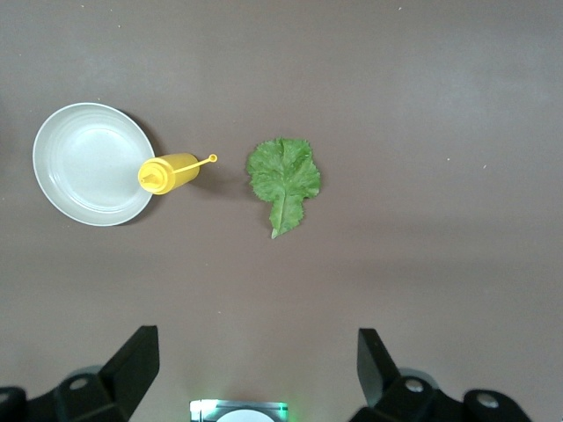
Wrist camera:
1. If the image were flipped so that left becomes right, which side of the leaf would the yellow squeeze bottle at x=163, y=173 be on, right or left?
right
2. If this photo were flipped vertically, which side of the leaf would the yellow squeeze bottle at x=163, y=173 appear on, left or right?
left
